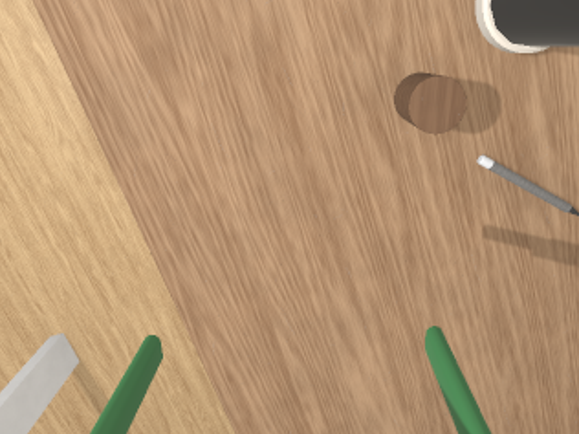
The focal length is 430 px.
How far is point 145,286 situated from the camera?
1.534 metres

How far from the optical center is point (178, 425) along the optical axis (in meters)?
1.753

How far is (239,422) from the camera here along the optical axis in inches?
21.79

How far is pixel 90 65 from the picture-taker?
404 mm

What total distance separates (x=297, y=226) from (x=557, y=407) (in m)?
0.408

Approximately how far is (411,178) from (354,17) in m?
0.166

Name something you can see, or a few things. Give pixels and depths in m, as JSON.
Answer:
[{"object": "pen", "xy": [526, 185], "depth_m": 0.424}, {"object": "cylinder", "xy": [431, 101], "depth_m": 0.346}]

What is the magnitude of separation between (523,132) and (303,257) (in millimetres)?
259

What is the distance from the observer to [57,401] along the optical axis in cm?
172.1

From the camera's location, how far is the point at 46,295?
1.555m

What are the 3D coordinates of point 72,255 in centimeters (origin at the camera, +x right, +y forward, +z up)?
(-72.3, 149.7, -12.5)

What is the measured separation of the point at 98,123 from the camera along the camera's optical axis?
1.390 feet

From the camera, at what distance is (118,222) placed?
1449 millimetres

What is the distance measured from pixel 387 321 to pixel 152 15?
399 millimetres

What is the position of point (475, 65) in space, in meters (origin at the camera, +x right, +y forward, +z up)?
(0.177, 0.393, 0.145)
